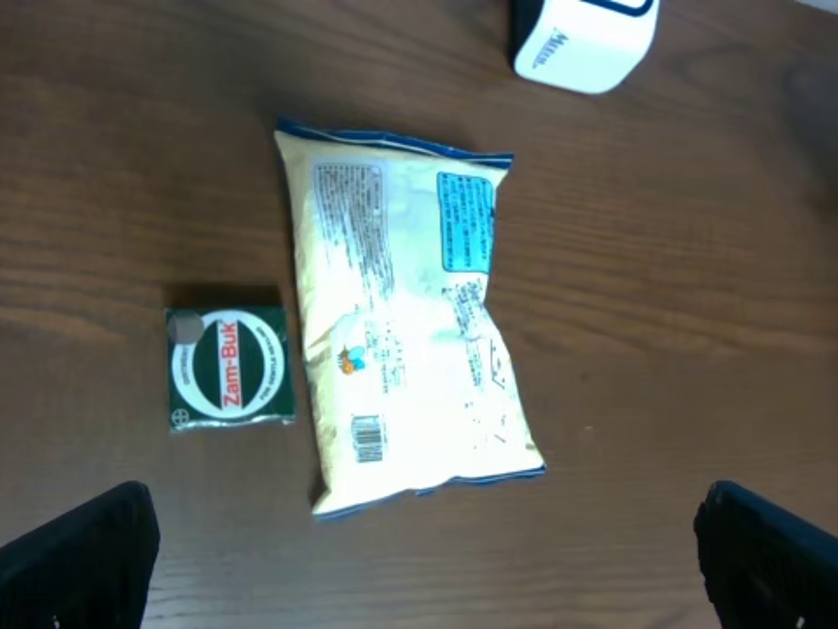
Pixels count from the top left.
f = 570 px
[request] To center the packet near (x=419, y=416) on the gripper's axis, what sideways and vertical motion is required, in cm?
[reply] 0.1 to the left, then 11.0 down
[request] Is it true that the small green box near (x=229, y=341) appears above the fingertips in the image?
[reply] yes
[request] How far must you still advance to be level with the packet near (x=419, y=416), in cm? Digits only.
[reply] 17.8
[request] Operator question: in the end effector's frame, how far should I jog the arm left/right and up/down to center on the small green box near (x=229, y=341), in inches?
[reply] 3.9 to the left, then 2.7 down
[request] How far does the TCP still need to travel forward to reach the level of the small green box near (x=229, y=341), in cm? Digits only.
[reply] 18.8
